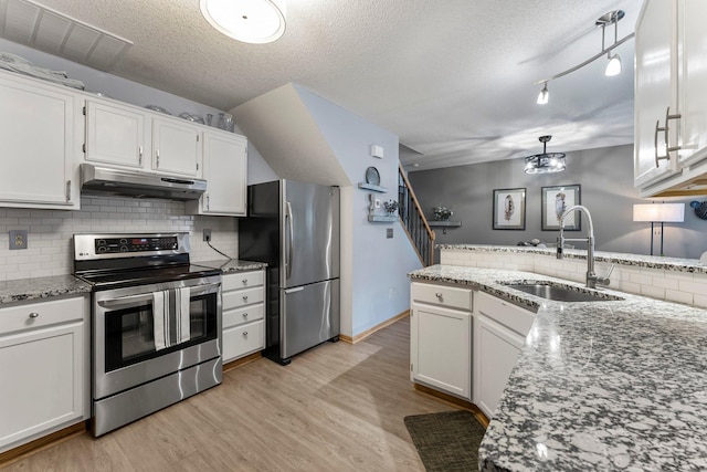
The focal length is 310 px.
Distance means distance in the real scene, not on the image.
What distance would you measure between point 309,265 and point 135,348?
1.55 meters

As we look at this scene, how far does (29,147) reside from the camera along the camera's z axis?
1.95 m

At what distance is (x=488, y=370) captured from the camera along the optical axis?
194 centimetres

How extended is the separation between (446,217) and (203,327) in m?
5.00

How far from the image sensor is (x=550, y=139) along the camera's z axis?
4.47m

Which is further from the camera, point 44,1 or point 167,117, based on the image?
point 167,117

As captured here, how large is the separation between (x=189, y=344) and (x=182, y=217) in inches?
49.1

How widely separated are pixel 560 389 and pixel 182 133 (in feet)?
9.88

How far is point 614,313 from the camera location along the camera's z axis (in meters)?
1.27

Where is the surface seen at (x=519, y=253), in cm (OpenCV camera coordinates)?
(136, 14, 254)

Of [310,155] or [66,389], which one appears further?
[310,155]

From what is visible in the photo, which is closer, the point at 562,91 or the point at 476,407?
the point at 476,407

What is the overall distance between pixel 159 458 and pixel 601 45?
3804mm

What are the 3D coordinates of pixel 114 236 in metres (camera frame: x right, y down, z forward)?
(-1.91, 0.00, 2.48)

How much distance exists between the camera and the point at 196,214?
3033 mm

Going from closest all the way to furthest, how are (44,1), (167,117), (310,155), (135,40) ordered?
(44,1), (135,40), (167,117), (310,155)

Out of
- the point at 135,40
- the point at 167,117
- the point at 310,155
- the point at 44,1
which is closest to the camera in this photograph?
the point at 44,1

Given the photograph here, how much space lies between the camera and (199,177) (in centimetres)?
279

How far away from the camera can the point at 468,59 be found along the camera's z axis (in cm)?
232

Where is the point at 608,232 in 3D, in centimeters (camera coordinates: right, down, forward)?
(403, -5, 493)

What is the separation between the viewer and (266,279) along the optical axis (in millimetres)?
3066

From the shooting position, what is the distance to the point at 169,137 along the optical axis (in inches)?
101

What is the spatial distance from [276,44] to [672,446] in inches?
100
